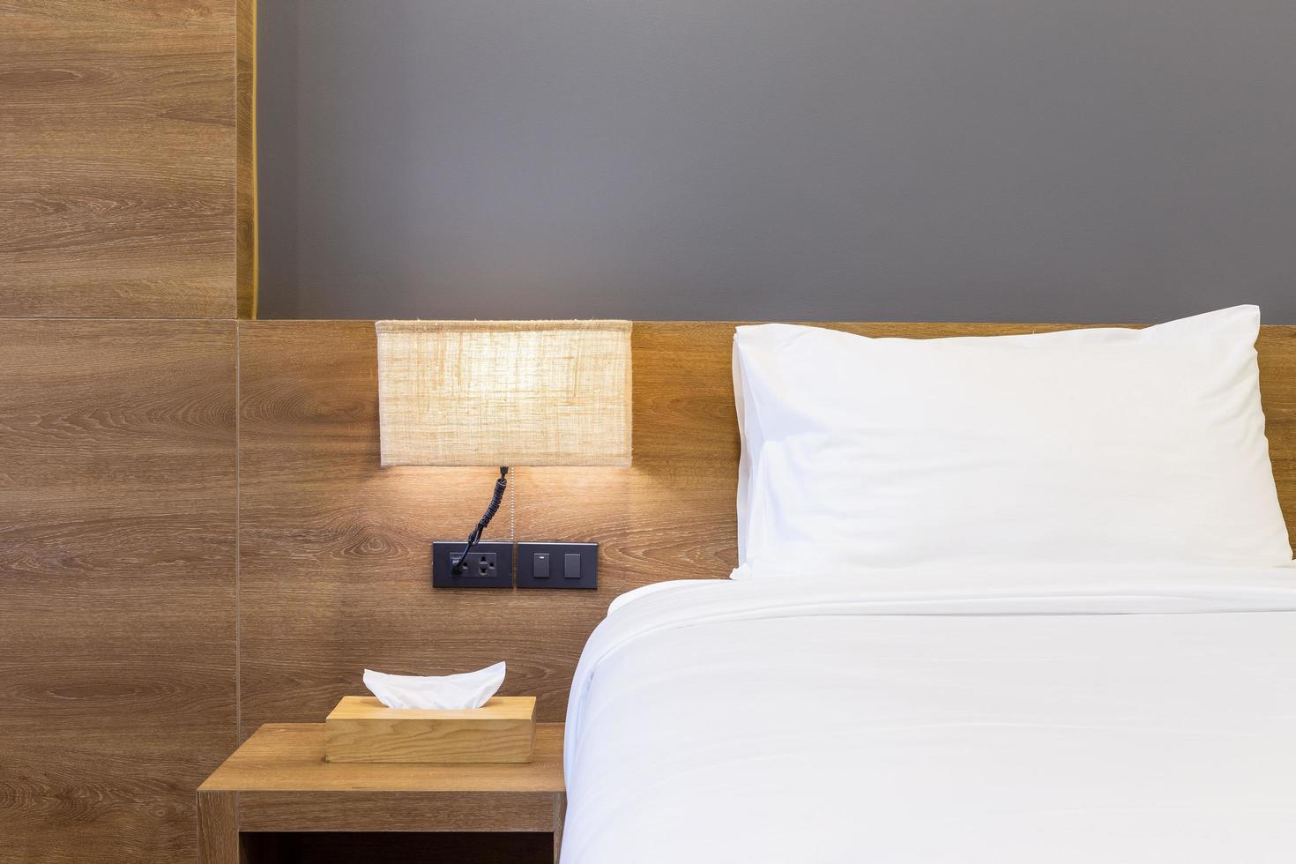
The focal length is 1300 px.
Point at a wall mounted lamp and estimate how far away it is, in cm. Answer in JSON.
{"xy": [503, 397], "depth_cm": 182.5}
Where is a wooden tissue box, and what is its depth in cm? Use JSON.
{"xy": [430, 732], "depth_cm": 169.5}
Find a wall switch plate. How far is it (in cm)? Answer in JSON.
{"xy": [557, 565], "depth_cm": 194.7}
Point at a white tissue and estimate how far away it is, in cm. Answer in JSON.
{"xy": [435, 688], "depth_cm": 177.1}
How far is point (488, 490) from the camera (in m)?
1.959
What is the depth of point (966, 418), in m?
1.769
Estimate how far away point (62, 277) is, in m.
1.941
